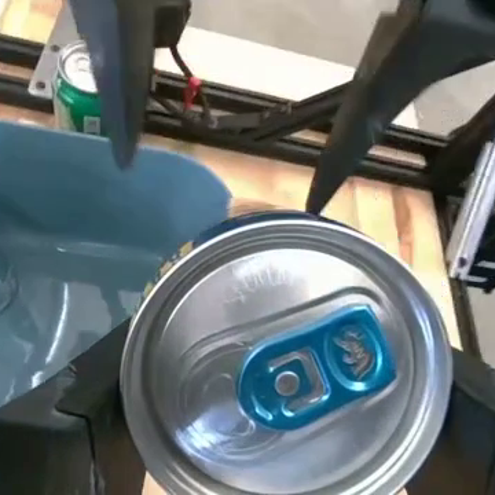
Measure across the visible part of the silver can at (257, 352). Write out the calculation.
Actual size ≈ 5.3 cm
Endpoints: (124, 351), (450, 354)
Apparent size = √((450 − 124)² + (354 − 351)²) = 326 px
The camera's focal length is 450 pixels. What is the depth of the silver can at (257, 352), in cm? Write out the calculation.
Distance from the camera = focal length × actual size / apparent size = 450 × 5.3 / 326 = 7.3 cm
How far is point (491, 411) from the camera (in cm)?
6.1
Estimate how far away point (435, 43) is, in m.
0.117
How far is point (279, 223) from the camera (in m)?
0.075
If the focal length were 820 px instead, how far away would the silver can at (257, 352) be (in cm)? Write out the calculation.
Distance from the camera = focal length × actual size / apparent size = 820 × 5.3 / 326 = 13.3 cm
